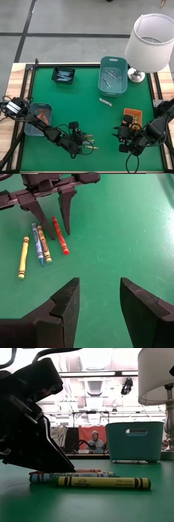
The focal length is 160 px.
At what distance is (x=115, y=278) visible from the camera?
0.27 meters

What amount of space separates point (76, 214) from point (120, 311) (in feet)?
0.69

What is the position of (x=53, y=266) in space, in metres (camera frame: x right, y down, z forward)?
(-0.057, 0.009, 0.268)

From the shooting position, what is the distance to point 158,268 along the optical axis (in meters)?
0.29

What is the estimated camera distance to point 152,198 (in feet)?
1.28

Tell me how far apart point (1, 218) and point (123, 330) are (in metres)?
0.29

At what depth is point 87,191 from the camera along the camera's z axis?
369mm

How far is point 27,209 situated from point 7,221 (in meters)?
0.07

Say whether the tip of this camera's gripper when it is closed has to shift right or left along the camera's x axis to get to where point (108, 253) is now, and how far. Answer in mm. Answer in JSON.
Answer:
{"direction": "right", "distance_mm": 29}

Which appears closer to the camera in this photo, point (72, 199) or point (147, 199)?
point (72, 199)

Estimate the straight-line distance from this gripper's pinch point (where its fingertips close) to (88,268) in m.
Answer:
0.17

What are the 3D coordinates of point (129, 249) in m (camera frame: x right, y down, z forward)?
(0.084, -0.023, 0.308)

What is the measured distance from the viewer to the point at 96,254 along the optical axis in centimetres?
29.1

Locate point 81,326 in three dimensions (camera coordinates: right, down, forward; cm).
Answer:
(-0.9, 9.6, 22.9)

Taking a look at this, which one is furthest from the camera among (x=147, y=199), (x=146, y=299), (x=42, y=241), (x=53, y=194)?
(x=147, y=199)

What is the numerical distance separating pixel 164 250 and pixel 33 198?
10.36 inches

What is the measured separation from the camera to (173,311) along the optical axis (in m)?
0.06

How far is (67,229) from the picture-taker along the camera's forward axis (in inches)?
11.35

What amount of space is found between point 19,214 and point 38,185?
91mm

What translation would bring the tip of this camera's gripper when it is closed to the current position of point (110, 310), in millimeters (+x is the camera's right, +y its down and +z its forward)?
(26, 59, 137)

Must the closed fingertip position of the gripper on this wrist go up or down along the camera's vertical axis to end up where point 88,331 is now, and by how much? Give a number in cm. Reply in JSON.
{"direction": "down", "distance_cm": 8.4}

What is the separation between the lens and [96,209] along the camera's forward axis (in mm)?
346

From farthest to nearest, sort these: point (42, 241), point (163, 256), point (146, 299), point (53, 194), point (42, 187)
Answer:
point (53, 194)
point (163, 256)
point (42, 241)
point (42, 187)
point (146, 299)

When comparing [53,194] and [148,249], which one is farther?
[53,194]

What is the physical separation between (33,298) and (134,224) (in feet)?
0.82

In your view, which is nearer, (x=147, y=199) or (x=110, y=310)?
(x=110, y=310)

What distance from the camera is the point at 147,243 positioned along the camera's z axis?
1.053ft
